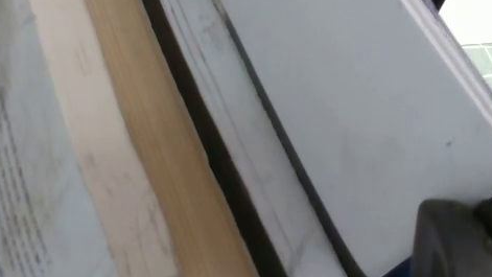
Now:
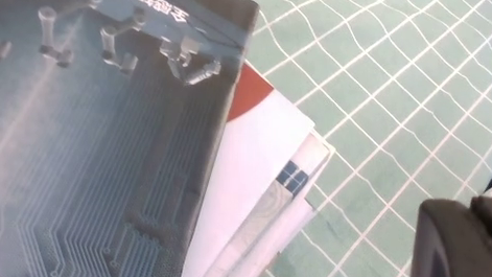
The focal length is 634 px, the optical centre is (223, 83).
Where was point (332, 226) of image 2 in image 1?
out of view
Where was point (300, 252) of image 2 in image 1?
out of view
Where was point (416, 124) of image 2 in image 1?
out of view
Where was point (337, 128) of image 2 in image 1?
out of view
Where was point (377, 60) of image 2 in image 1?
out of view
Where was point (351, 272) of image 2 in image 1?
out of view
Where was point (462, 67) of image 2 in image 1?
out of view
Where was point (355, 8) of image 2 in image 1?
out of view
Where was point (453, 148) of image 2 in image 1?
out of view
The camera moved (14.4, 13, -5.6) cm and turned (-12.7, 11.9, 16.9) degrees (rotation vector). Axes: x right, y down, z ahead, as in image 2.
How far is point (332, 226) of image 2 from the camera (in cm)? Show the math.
Same point in image 1: out of view, so can't triangulate
Estimated depth ≈ 50.5 cm
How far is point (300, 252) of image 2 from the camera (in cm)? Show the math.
Same point in image 1: out of view, so can't triangulate
Estimated depth ≈ 47.6 cm
